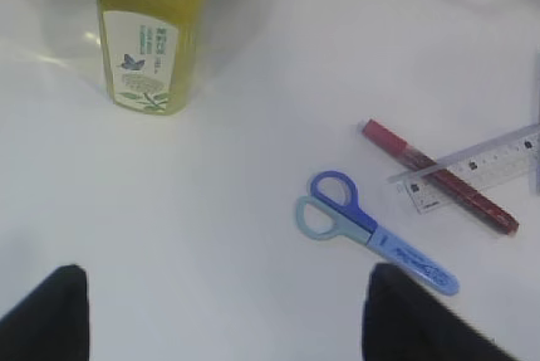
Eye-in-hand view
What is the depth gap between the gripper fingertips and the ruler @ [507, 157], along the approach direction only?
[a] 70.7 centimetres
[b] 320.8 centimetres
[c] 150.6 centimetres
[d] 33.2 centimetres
[d] 33.2 centimetres
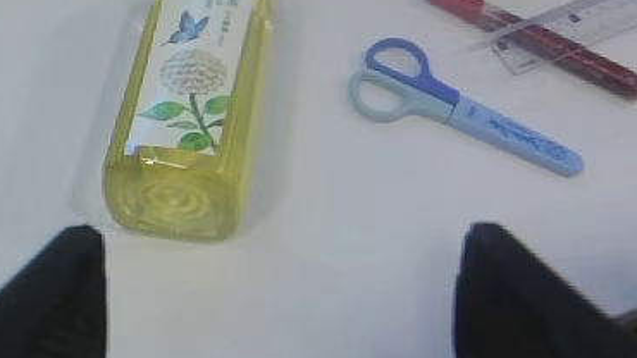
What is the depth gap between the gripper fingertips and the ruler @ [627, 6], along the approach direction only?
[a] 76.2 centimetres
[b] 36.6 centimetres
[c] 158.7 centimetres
[b] 36.6 centimetres
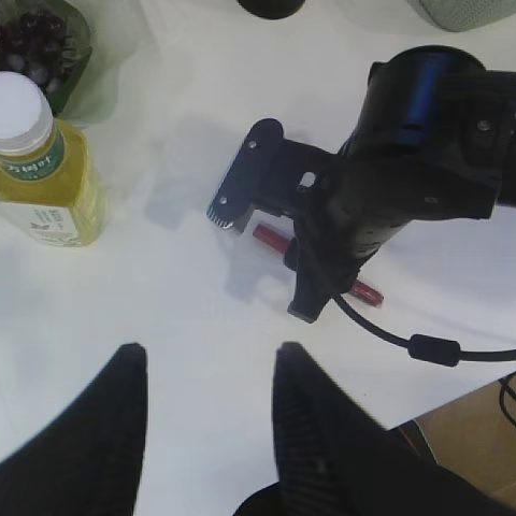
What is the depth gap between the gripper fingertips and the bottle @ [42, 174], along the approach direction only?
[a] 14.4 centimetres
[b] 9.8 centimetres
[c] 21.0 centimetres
[c] 21.0 centimetres
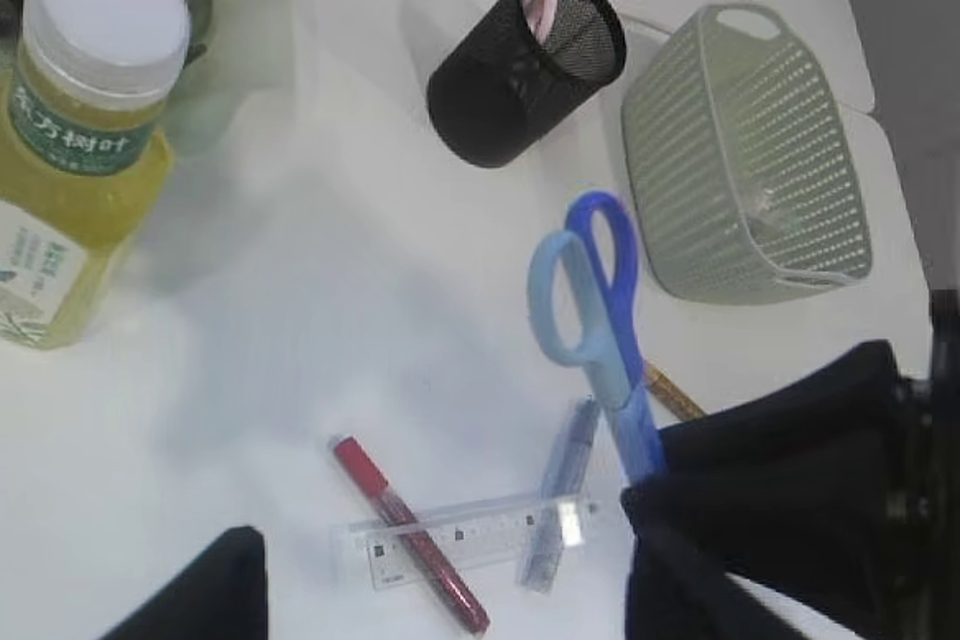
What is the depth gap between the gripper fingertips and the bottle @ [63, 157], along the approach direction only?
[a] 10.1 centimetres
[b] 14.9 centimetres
[b] 14.9 centimetres
